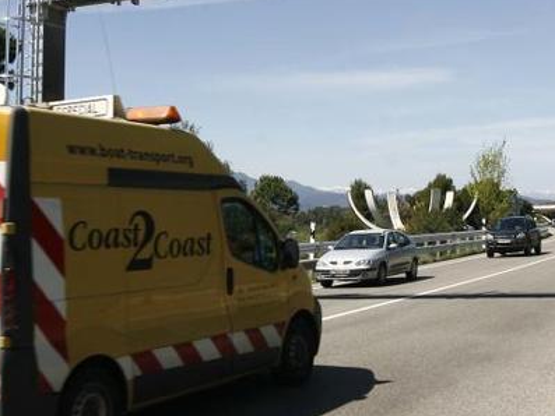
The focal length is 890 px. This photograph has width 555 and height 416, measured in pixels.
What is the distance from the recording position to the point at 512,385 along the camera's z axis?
834 cm

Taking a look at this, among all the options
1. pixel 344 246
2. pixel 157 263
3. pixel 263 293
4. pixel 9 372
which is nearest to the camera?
pixel 9 372

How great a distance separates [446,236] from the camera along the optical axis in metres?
34.6

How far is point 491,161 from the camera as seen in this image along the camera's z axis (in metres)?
71.2

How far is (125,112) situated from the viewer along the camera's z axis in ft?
23.6

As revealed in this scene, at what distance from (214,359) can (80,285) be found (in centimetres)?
167

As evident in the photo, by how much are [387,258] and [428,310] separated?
23.2ft

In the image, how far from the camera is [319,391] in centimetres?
845

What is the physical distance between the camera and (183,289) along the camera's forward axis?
23.4 ft

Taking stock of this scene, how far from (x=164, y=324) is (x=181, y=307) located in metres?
0.25

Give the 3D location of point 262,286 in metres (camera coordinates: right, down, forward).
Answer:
(-0.13, 0.72, 8.14)

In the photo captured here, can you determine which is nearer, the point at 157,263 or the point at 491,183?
the point at 157,263

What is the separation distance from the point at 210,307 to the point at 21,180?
2.15m

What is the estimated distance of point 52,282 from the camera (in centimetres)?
598

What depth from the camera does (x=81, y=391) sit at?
6.20 metres

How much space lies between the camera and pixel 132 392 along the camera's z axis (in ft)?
21.6

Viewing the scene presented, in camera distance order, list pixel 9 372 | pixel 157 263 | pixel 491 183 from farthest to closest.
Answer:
pixel 491 183 > pixel 157 263 > pixel 9 372

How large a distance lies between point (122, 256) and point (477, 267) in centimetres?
2226

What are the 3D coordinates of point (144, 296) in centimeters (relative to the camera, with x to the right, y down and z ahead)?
(-98, 66, 671)

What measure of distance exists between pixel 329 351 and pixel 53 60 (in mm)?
11964

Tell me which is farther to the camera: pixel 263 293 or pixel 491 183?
pixel 491 183

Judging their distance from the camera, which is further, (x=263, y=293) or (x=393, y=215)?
(x=393, y=215)

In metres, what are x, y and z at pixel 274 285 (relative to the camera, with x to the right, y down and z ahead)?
(-0.02, 0.73, 8.35)
